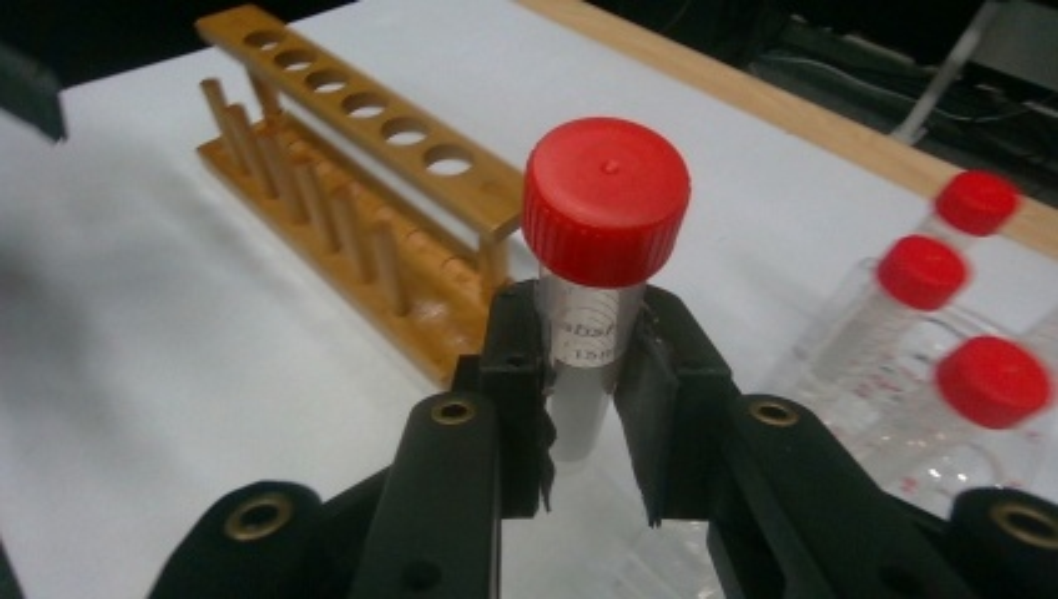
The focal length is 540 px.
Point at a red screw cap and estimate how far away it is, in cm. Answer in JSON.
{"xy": [979, 193], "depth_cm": 17.2}
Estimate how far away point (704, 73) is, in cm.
51.0
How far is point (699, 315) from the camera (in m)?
0.30
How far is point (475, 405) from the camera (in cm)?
7.2
